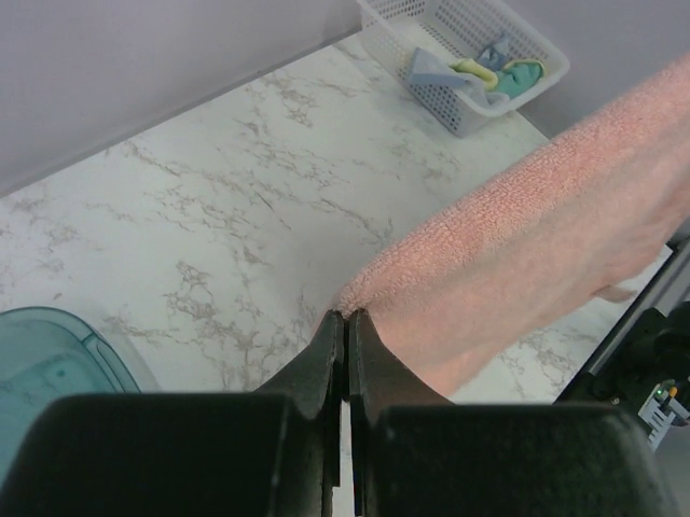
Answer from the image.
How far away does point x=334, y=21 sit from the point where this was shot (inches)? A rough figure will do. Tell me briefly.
31 inches.
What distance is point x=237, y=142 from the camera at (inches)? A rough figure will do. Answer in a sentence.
The camera is 27 inches from point x=237, y=142.
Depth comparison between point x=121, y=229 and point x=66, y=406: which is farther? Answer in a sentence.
It's point x=121, y=229.
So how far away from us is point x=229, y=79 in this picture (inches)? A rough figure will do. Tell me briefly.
Roughly 28 inches.
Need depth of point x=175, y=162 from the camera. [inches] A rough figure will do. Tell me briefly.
Maybe 25 inches.
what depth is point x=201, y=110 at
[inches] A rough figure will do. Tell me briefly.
Roughly 27 inches.
